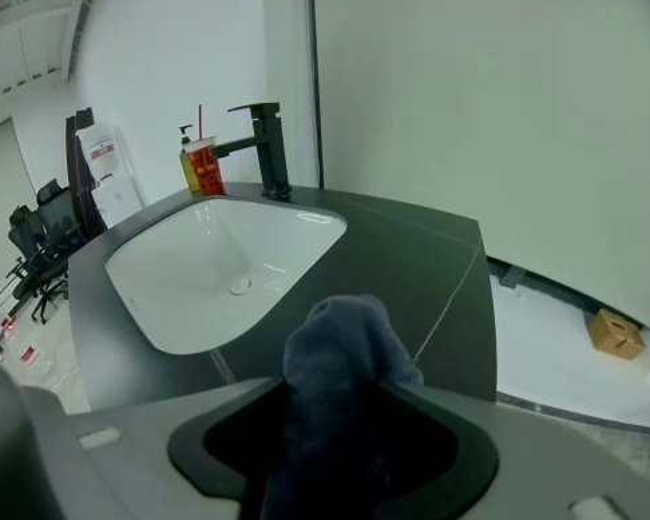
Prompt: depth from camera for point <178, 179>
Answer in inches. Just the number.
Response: 31.3

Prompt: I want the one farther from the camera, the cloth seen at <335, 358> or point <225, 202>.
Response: point <225, 202>

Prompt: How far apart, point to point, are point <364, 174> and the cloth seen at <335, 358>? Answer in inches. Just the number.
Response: 26.7

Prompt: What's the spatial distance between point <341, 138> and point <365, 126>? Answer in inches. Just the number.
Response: 3.7

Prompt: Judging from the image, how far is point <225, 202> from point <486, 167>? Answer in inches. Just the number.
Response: 25.7

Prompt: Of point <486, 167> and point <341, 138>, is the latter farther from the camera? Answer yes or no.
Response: Yes

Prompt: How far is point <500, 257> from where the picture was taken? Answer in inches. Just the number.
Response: 20.9

